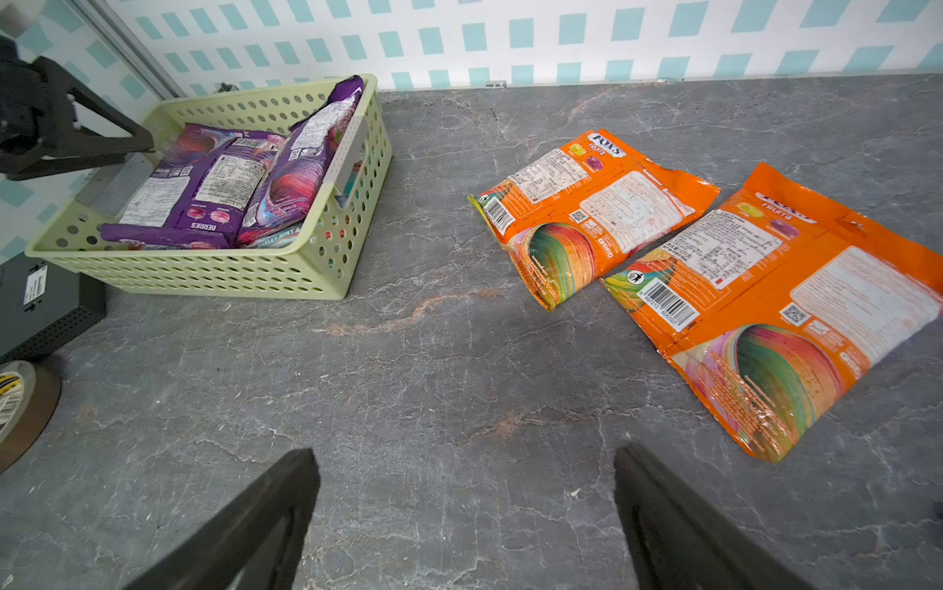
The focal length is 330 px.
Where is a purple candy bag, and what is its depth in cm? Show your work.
Location: (283, 197)
Endpoints: (261, 237), (353, 76)
Span in the image = √((353 - 261)² + (237 - 76)²) = 185 px
True span ≈ 17.1 cm
Depth = focal length · true span / span in the image = 330 · 17.1 / 185 = 30.5 cm
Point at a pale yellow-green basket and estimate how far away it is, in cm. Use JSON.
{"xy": [309, 269], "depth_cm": 25.7}
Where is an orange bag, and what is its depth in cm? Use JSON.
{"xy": [571, 216], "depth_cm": 28.6}
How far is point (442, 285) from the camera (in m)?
0.298
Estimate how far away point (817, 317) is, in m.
0.210
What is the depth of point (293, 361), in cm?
28.8
